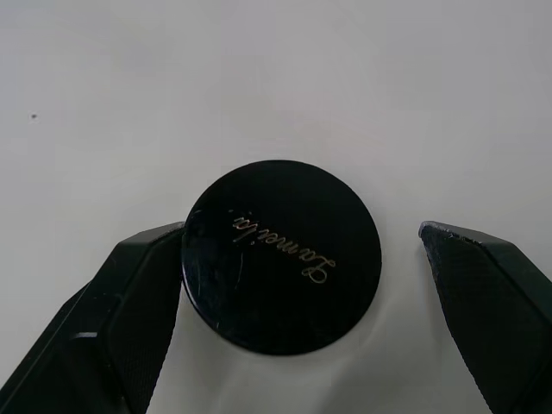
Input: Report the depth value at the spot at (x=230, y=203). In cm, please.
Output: 8.9
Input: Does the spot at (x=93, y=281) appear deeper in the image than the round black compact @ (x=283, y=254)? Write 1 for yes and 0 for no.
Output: 0
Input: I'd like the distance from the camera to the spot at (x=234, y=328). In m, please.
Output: 0.078
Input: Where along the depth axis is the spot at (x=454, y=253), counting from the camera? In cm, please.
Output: 8.2
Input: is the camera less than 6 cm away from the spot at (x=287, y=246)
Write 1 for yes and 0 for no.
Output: 0
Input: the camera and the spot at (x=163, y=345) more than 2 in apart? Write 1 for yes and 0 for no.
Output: 1
